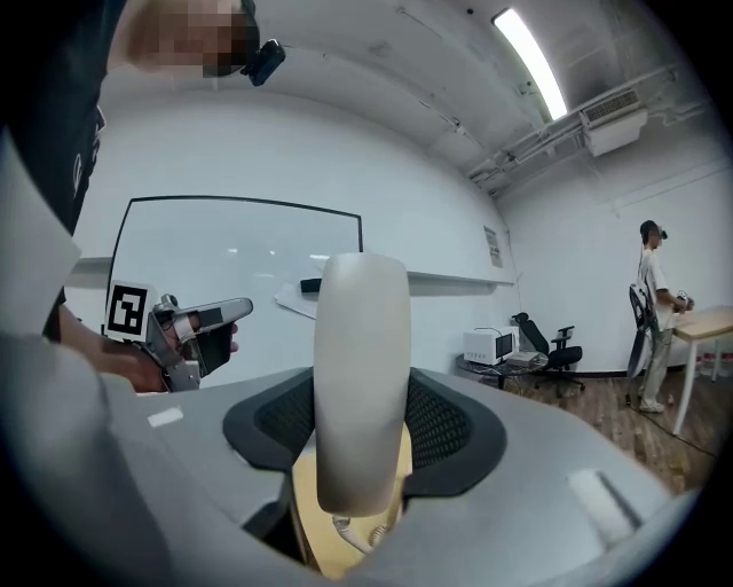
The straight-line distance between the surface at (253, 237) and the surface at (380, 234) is 0.79 m.
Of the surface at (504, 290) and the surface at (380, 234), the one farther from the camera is the surface at (504, 290).
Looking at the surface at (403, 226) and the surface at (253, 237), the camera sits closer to the surface at (253, 237).
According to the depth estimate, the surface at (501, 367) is 1.02 m from the camera.
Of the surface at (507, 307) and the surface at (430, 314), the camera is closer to the surface at (430, 314).
